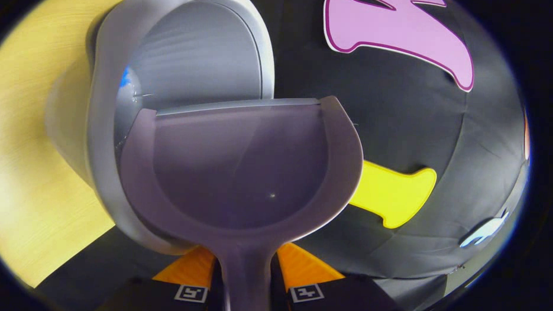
point-to-point distance the spot at [246, 185]–the spot at [164, 128] (millimeters):
93
farther object (the spot at [193, 174] | the spot at [319, 156]):
spot at [319, 156]
the spot at [164, 128] camera distance (millimeters):
144
range to the spot at [270, 139] (millimeters):
161
distance from camera to the spot at [275, 168] (millimeters):
154
the spot at [152, 125] depth (from camera) (millimeters):
142
